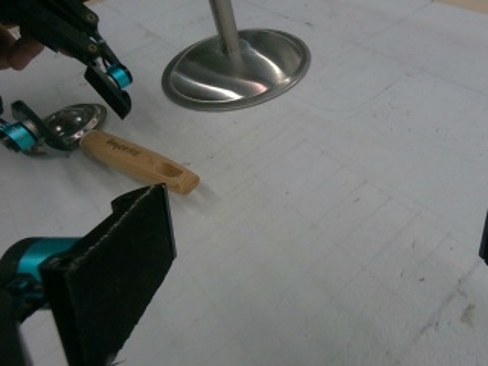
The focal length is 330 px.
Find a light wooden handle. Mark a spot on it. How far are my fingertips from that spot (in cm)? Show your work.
Where the fingertips would meet: at (317, 202), depth ≈ 11.2 cm
Light wooden handle: at (139, 162), depth ≈ 21.4 cm
Forward = object depth - fingertip depth = 21.4 - 11.2 = 10.2 cm
Right of the fingertips ≈ -10.7 cm
Down from the fingertips ≈ -2.0 cm
Total distance = √(forward² + right² + down²) = √(10.2² + (-10.7)² + (-2.0)²) = 14.9 cm
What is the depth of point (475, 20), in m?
0.34
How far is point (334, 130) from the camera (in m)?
0.25
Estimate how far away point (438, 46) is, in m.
0.32
